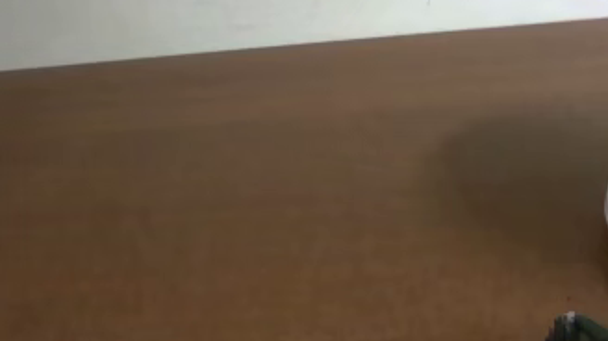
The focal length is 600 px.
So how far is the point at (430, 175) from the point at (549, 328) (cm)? 13.6 cm.
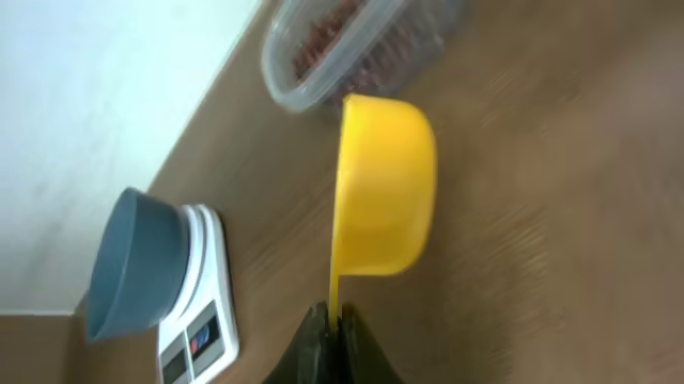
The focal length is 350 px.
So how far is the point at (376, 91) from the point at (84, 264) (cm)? 96.2 cm.
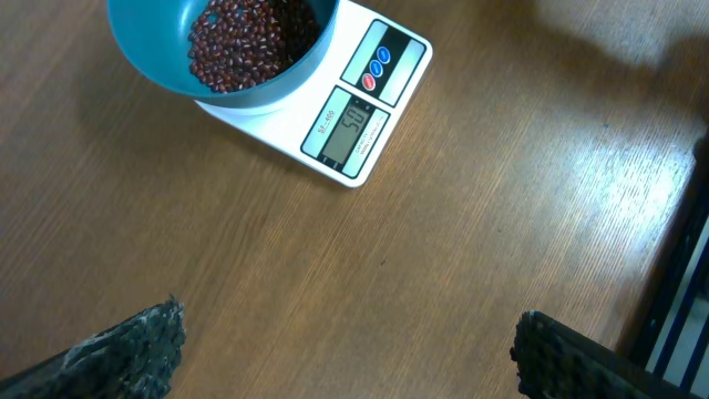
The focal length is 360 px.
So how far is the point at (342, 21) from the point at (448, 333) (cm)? 29.0 cm.
